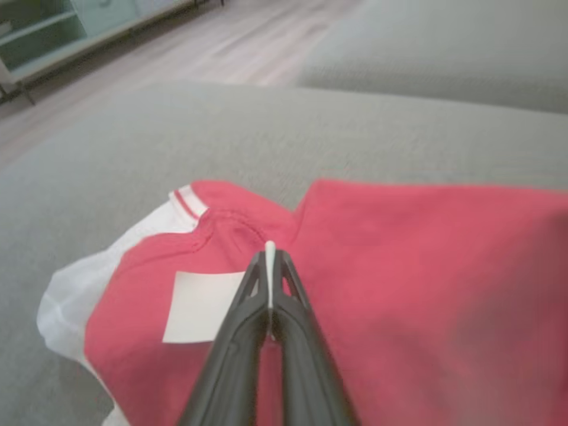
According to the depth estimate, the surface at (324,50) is 589 millimeters from the camera.
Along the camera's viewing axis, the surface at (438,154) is 255 millimeters out.
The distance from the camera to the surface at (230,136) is 330 millimeters.
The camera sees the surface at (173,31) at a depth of 2598 millimeters.
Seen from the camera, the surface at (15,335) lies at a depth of 188 millimeters.
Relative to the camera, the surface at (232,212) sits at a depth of 188 millimeters.
